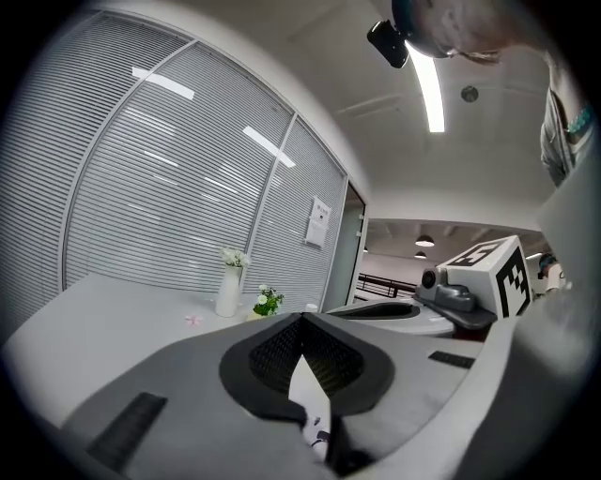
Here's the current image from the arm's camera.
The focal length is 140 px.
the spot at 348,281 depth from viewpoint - 2.38 metres.
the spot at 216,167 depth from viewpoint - 0.74 metres.
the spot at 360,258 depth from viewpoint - 2.42 metres.
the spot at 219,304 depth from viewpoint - 0.55 metres.
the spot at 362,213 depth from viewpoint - 2.53 metres.
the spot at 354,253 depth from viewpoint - 2.44 metres.
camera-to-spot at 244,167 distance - 0.88 metres.
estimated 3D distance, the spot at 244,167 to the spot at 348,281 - 2.30 metres.
